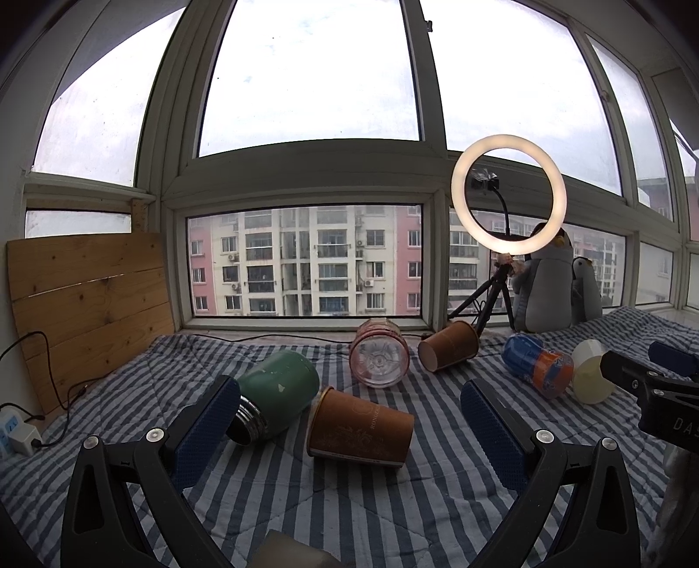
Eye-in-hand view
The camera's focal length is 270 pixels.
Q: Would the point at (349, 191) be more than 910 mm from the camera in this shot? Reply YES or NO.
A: NO.
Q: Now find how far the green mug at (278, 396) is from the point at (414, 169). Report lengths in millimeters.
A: 538 mm.
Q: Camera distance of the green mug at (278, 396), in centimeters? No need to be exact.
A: 25 cm.
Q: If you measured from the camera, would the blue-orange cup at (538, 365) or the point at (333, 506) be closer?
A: The point at (333, 506).
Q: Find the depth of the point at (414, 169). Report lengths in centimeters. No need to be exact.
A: 55 cm.
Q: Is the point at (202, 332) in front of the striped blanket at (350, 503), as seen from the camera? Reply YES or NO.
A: NO.
